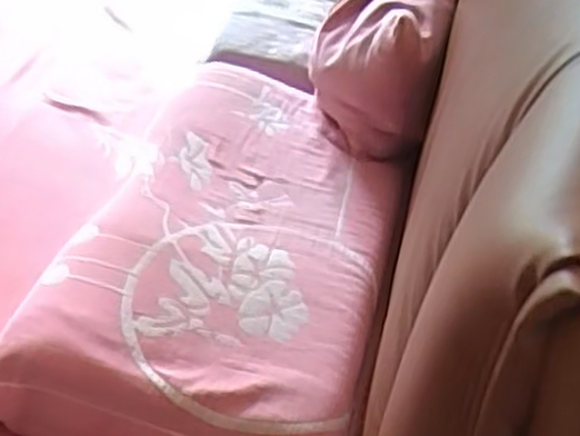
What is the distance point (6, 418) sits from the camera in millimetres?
770

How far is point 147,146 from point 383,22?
32.3 cm

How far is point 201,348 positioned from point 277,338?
0.076 m

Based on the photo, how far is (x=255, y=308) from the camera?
32.48 inches

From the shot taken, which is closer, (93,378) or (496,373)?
(496,373)

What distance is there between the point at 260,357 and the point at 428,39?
0.444 meters

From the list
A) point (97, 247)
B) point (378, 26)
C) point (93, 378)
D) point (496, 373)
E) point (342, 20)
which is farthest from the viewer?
point (342, 20)

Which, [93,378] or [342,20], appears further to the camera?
[342,20]

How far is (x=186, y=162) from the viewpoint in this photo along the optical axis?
3.296 feet

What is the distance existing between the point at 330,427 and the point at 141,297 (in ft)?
0.743

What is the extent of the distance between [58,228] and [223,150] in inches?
9.23

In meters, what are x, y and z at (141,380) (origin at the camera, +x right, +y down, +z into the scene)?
(-0.138, 0.151, 0.747)

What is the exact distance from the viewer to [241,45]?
132.3 centimetres

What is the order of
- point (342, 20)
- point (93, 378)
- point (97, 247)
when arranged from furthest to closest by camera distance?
1. point (342, 20)
2. point (97, 247)
3. point (93, 378)

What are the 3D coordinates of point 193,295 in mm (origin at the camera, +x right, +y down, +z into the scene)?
(-97, 79, 823)

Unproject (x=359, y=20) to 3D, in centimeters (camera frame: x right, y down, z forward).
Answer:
(8.8, -24.6, 106.2)

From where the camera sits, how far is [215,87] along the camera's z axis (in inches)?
45.01

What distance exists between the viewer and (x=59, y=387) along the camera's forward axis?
2.474ft

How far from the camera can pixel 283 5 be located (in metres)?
1.412

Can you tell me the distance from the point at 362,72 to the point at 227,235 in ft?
0.890

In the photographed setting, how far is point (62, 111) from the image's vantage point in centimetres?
129.8

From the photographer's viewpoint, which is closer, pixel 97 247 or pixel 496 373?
pixel 496 373

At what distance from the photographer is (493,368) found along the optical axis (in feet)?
0.890
